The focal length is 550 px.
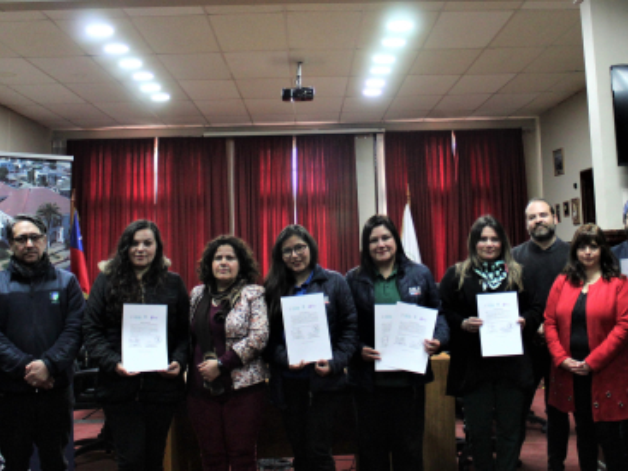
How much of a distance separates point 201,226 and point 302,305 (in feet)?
19.1

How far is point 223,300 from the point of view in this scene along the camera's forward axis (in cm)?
262

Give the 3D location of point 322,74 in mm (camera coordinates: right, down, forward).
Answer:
(100, -1710, 5895)

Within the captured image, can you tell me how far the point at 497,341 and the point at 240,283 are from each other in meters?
1.23

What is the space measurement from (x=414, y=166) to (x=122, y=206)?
4.26 meters

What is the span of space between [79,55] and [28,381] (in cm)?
376

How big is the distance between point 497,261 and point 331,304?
844mm

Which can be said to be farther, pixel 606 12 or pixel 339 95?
pixel 339 95

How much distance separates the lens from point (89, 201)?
825 cm

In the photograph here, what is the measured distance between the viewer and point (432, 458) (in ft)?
10.9

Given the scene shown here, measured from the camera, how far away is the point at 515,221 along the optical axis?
788 centimetres

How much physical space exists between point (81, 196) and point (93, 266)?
1016 mm

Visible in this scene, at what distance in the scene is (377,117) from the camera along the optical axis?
778 centimetres

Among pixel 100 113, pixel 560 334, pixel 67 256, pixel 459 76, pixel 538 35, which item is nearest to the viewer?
pixel 560 334

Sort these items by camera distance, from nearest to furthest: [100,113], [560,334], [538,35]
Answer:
1. [560,334]
2. [538,35]
3. [100,113]

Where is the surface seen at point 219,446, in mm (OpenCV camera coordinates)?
(-422, 956, 2562)

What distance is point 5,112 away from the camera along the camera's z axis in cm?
720

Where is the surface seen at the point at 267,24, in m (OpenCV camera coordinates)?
(-0.37, -1.74, 4.63)

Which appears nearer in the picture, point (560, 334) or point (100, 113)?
point (560, 334)

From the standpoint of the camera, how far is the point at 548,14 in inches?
174

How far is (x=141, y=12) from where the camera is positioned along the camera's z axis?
4.43 m

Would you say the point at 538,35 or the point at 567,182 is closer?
the point at 538,35

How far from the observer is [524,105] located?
7.23 metres
